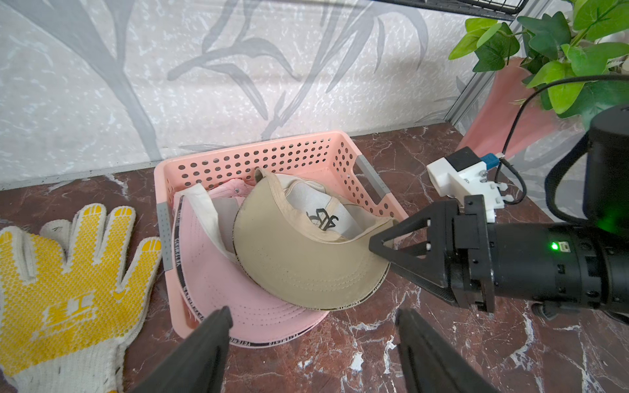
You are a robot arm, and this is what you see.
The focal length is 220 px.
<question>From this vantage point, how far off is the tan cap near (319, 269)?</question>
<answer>Around 0.227 m.</answer>
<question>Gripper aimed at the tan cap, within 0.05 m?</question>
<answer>No.</answer>
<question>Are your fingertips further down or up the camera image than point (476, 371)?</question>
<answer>Up.</answer>
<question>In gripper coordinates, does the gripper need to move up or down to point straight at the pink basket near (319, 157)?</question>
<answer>Down.</answer>
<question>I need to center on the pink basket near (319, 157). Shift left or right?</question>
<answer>Right.</answer>
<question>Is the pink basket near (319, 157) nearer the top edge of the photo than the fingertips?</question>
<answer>Yes.</answer>
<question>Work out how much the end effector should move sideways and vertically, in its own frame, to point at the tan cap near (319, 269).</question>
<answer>Right: 0.007 m and down: 0.078 m.</answer>
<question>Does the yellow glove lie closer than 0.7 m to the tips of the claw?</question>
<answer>Yes.</answer>
